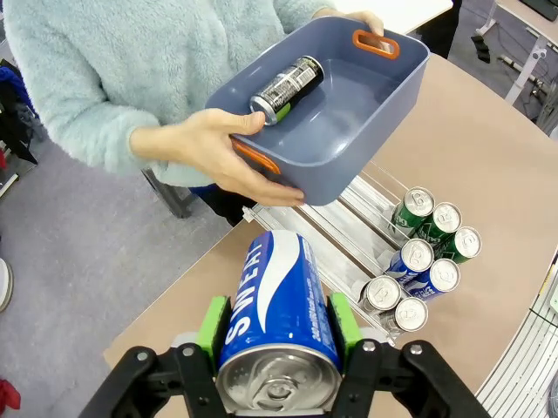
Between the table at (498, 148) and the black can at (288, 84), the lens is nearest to the black can.
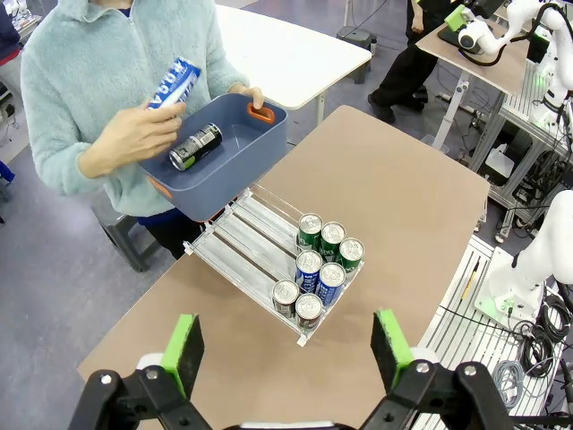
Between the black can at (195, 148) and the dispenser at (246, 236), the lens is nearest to the black can.
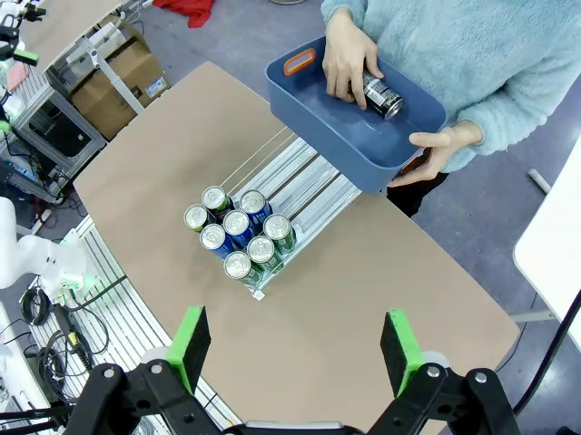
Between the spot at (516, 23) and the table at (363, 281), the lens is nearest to the spot at (516, 23).
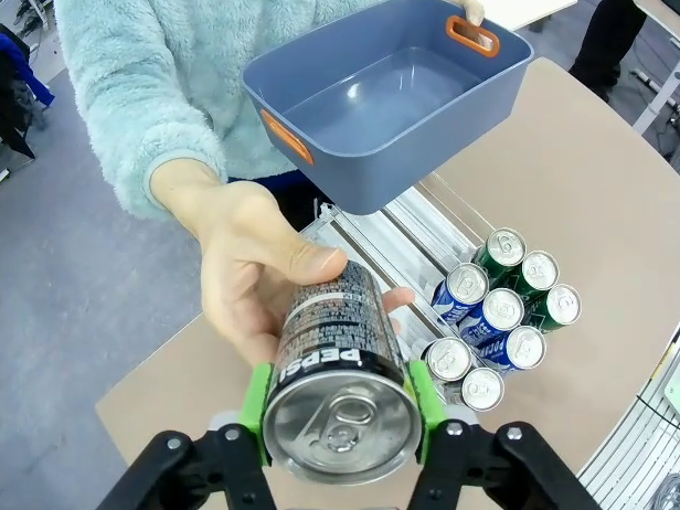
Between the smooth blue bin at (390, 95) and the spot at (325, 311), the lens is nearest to the spot at (325, 311).
